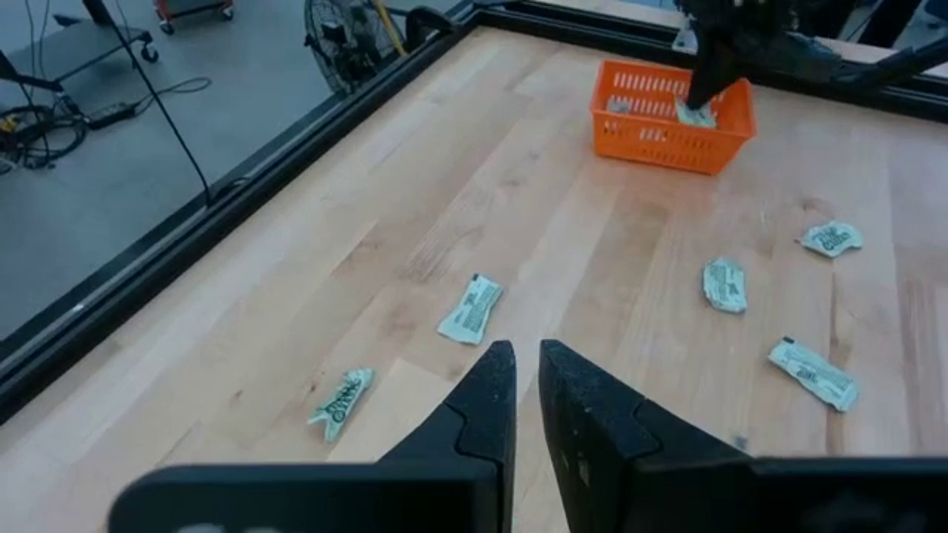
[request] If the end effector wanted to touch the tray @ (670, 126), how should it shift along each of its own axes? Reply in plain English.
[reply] Estimate: 165 millimeters to the right, 30 millimeters up and 362 millimeters forward.
